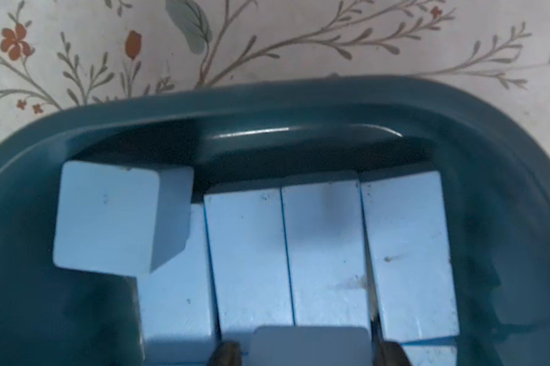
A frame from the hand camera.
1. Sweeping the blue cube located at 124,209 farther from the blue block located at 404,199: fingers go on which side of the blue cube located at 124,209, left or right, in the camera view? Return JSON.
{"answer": "right"}
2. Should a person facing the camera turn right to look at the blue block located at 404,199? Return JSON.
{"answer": "no"}
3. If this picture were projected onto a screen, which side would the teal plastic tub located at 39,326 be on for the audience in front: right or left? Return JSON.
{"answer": "left"}
